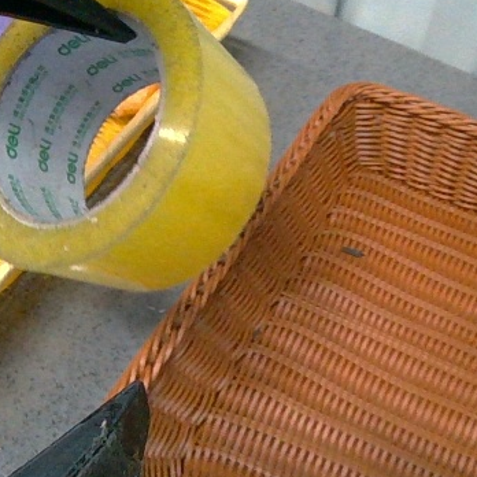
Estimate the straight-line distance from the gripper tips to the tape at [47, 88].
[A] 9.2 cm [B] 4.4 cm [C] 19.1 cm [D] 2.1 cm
C
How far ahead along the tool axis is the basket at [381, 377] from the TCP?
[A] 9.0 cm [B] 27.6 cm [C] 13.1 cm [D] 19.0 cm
D
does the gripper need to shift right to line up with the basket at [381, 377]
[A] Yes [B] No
A
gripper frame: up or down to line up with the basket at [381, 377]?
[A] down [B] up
A
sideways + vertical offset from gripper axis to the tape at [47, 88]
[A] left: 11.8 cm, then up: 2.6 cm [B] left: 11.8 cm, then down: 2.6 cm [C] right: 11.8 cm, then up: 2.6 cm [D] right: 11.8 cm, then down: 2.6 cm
A
